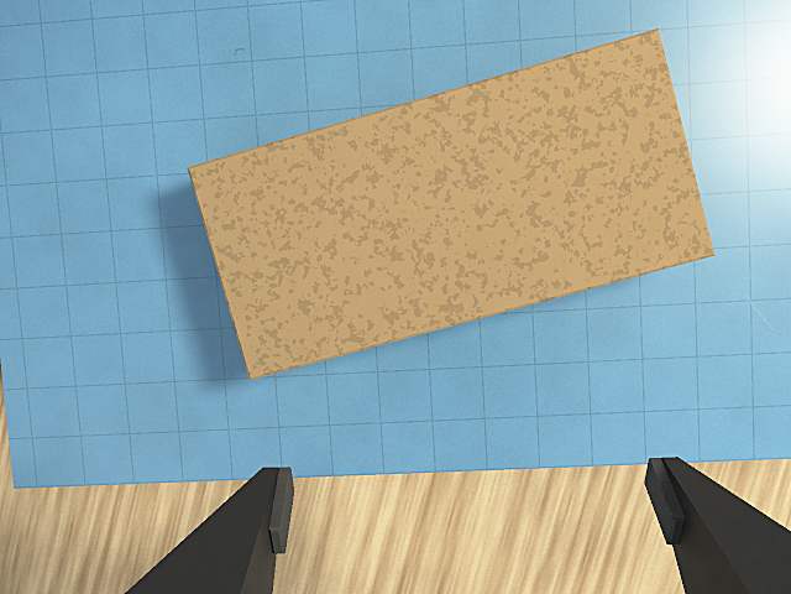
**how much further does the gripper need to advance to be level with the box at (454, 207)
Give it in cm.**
About 11.3cm.

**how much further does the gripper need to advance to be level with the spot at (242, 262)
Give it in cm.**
About 10.9cm.

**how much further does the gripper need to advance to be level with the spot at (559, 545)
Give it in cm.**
About 8.5cm.

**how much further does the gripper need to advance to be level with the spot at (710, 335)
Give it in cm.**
About 11.5cm.

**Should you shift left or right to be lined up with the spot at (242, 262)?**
Left.

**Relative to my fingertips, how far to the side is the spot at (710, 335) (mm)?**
95mm right.

